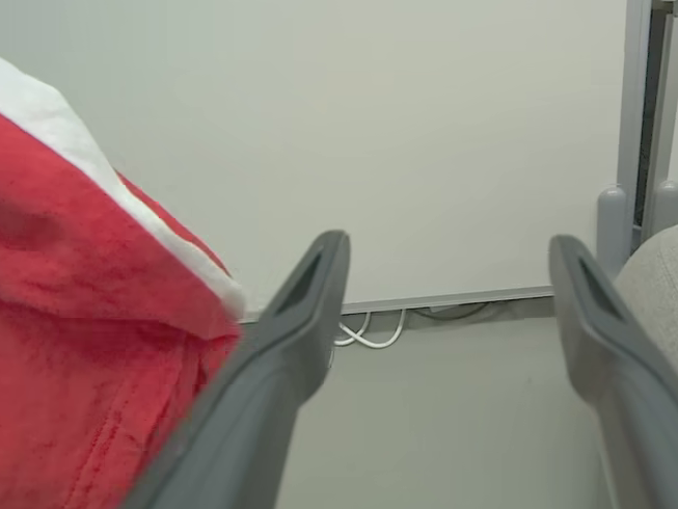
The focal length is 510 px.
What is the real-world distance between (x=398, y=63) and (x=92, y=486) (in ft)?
1.820

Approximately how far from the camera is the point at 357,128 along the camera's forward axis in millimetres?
682

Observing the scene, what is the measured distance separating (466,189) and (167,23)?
43.2cm

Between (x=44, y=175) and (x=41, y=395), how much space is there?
0.277 feet

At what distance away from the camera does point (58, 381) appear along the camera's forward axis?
0.209 meters

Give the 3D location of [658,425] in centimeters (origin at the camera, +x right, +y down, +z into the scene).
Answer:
(4.0, 2.2, 5.9)

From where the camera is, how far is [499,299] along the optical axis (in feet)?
2.589

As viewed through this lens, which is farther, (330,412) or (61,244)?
(330,412)

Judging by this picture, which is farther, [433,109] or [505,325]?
[505,325]

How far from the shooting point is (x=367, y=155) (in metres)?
0.701

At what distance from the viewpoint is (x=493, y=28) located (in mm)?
579

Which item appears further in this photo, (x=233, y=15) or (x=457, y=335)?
(x=457, y=335)

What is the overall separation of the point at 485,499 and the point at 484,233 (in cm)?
35.2

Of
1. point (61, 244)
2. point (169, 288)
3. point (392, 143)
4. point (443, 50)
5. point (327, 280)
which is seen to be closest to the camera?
point (327, 280)

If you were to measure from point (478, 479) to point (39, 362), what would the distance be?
21.45 inches

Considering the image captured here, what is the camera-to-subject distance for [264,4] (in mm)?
623

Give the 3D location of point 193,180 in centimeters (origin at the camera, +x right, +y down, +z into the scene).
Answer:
(-20.0, -10.6, 77.2)

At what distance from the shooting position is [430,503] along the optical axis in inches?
23.98

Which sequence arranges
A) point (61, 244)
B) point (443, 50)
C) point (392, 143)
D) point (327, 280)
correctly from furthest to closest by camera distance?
1. point (392, 143)
2. point (443, 50)
3. point (61, 244)
4. point (327, 280)

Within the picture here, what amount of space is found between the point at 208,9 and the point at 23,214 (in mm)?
552

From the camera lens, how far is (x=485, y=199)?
0.703m

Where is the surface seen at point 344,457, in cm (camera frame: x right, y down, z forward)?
(0.9, 26.7, 69.7)

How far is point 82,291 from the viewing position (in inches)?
7.21
